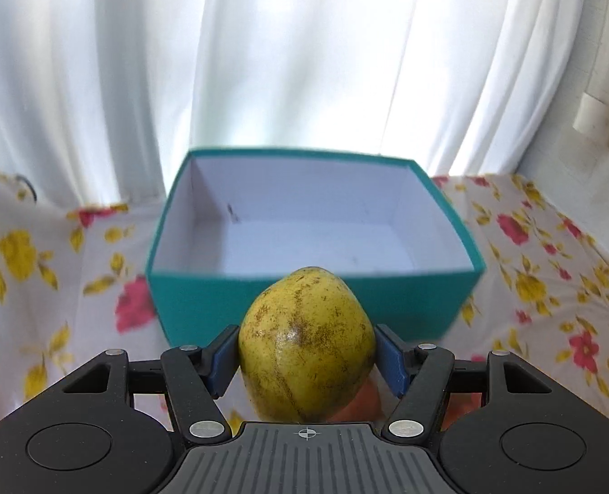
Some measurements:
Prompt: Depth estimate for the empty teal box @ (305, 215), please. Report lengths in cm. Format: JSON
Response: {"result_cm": 46.7}

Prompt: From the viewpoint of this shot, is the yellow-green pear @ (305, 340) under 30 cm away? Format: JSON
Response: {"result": true}

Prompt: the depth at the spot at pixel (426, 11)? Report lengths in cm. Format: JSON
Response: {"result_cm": 39.3}

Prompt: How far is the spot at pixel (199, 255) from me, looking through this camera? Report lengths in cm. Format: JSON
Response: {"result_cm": 40.7}

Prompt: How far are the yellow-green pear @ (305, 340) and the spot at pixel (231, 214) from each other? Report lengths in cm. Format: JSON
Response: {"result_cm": 36.8}

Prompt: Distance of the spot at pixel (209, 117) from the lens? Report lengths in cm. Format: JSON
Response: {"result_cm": 43.5}

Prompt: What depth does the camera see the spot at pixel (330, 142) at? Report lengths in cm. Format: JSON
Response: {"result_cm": 52.4}

